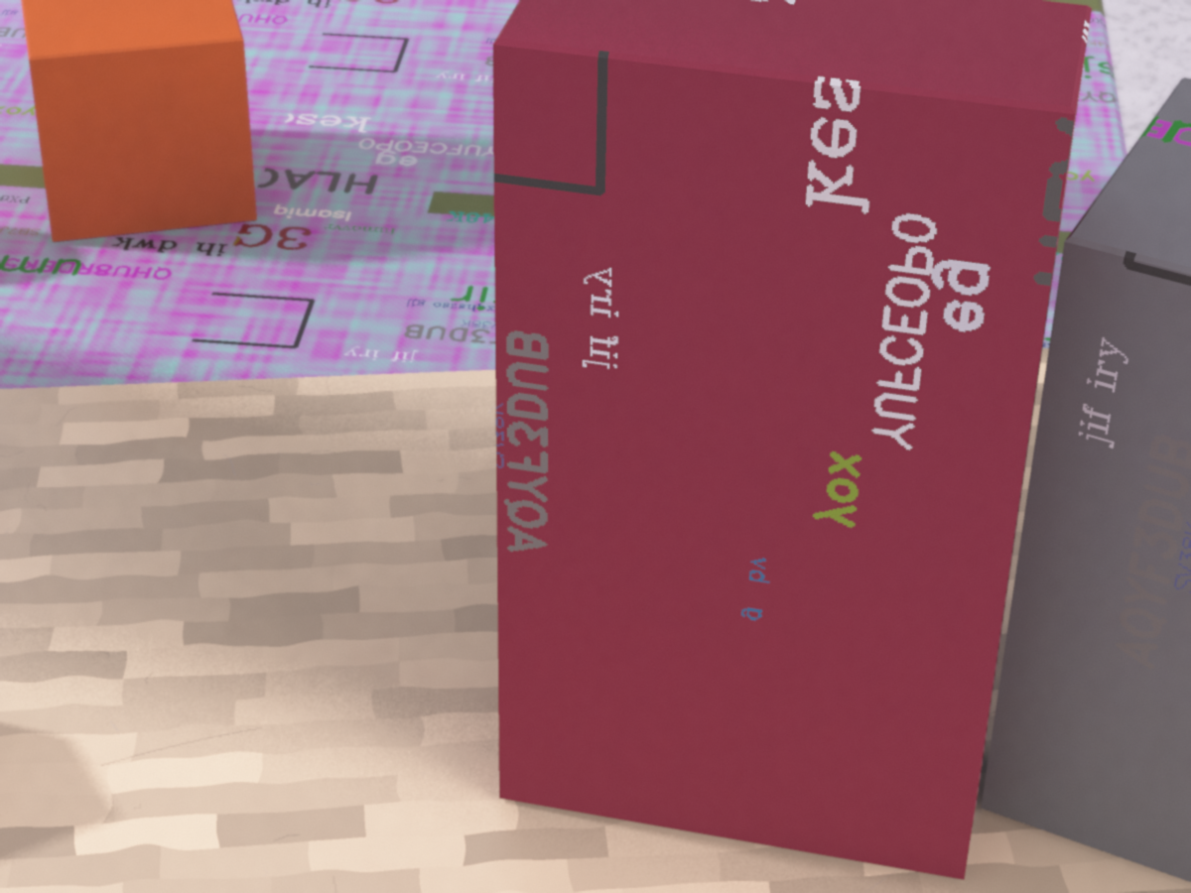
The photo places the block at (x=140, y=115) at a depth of 64 cm.
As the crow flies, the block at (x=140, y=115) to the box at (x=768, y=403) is 28 cm.
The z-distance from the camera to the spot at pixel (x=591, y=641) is 45 cm.
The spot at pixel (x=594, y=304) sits 41 cm from the camera.
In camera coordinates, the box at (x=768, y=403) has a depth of 42 cm.
